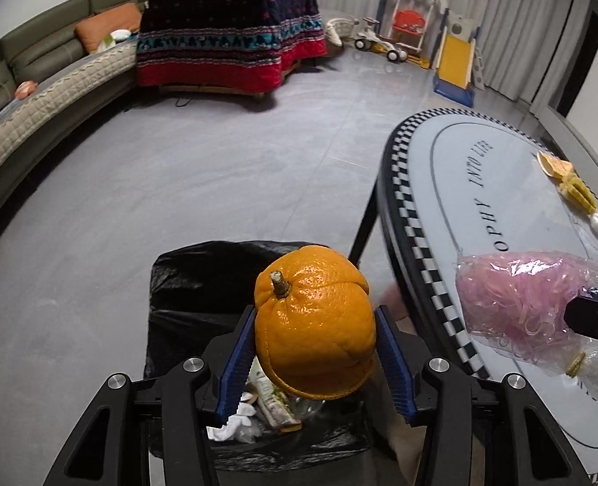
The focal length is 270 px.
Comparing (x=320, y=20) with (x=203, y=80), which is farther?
(x=320, y=20)

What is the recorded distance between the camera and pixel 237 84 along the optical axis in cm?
115.5

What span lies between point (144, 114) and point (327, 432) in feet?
5.273

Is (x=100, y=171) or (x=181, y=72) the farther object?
(x=181, y=72)

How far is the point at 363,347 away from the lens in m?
0.094

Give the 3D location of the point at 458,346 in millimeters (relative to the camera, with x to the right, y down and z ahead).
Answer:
(124, 81, 175)

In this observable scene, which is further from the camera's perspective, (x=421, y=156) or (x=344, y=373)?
(x=421, y=156)

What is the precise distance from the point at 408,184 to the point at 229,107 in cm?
123.2

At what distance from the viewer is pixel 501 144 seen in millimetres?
415

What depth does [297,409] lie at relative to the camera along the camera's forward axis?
44.8cm

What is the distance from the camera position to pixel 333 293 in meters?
0.099

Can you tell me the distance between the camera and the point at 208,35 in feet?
3.195

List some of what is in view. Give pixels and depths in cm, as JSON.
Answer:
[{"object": "orange", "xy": [315, 322], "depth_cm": 9.3}, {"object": "bin", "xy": [194, 280], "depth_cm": 46.0}]

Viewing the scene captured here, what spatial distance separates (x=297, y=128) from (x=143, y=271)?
2.791ft

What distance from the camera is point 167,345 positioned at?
39.2 centimetres

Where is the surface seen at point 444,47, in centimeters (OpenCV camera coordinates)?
(139.1, -197.7, 187.5)

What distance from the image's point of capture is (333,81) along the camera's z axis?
1.575 m
